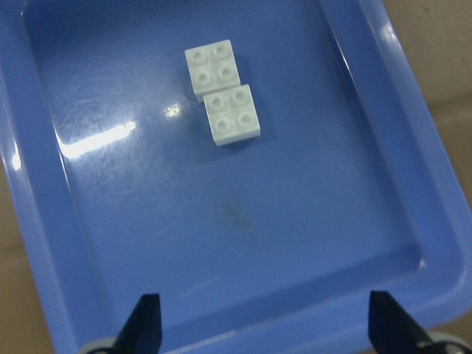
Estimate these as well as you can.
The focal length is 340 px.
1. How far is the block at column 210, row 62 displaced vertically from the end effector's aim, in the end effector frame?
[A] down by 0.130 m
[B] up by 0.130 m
B
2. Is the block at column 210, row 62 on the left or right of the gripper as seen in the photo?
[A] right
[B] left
B
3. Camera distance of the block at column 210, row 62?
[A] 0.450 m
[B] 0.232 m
B
